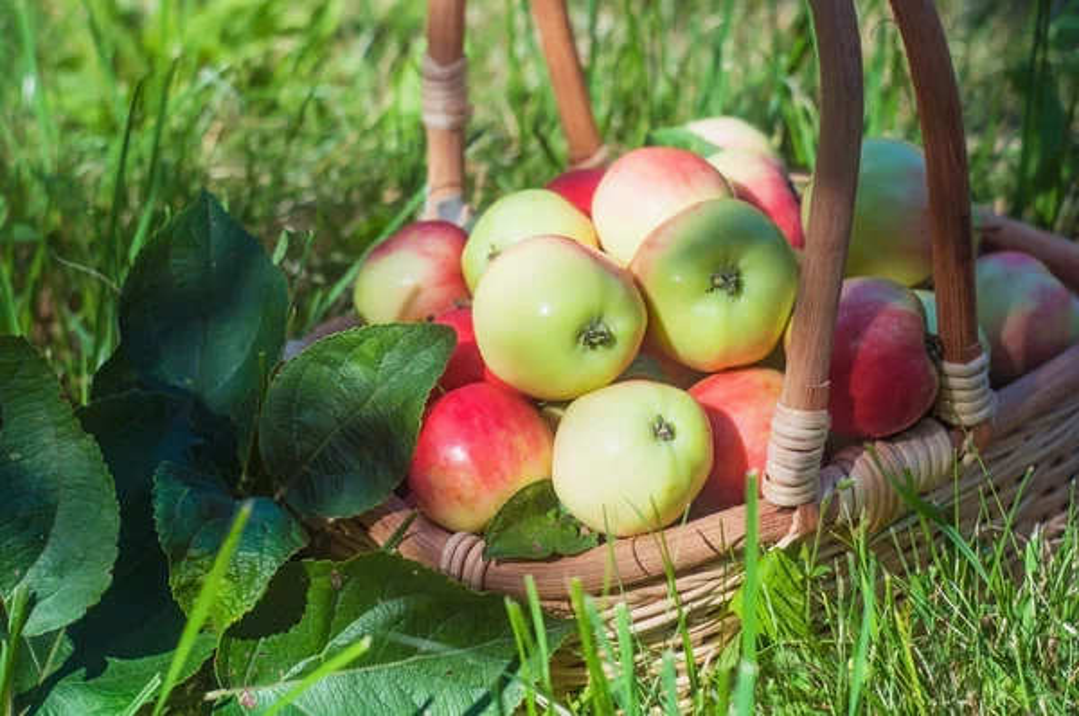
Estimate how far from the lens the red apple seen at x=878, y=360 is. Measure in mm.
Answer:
799 millimetres
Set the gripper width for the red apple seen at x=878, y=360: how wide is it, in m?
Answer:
0.062 metres
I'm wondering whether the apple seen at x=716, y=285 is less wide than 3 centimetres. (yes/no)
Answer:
no
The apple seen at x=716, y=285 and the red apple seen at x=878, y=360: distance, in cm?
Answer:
7.0 centimetres
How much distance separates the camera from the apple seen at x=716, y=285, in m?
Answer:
0.813 metres
